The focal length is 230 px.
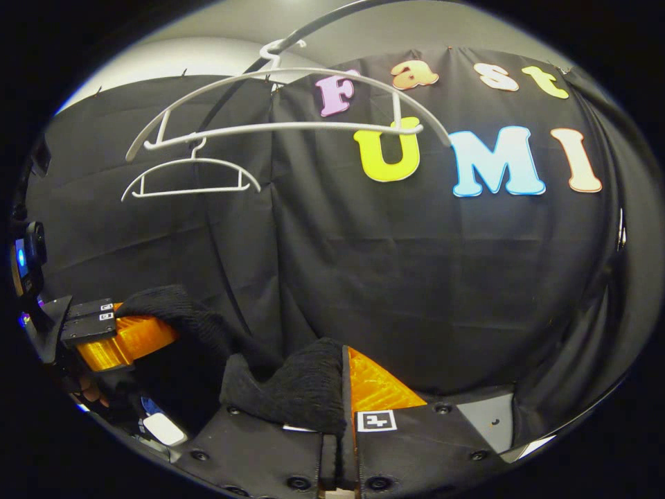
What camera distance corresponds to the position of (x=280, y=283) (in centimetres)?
109.4

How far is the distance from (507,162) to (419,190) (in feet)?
1.220

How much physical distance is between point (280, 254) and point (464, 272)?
32.94 inches

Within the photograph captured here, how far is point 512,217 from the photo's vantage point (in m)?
0.557

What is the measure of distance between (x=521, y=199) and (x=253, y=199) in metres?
1.115

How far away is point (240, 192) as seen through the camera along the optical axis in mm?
935

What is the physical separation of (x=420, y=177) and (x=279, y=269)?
0.806 meters

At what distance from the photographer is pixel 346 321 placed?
3.112 feet

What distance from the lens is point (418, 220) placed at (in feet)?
2.478

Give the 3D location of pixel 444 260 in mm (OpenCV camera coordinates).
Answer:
(394, 41, 713)

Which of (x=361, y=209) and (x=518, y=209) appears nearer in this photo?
(x=518, y=209)

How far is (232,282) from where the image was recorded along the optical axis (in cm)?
89.3

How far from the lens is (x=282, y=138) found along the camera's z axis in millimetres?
1015

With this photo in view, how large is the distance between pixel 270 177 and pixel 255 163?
12.3 centimetres

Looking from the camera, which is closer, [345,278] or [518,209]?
[518,209]

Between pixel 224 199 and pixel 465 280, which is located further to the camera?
pixel 224 199

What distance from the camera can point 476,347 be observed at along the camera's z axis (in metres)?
0.656

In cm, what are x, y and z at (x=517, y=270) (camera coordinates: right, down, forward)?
(63.6, 7.8, 56.2)

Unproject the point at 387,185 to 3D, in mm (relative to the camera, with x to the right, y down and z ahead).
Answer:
(211, -281, 806)

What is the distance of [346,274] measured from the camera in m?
0.929

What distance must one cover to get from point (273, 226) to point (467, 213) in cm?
86.5
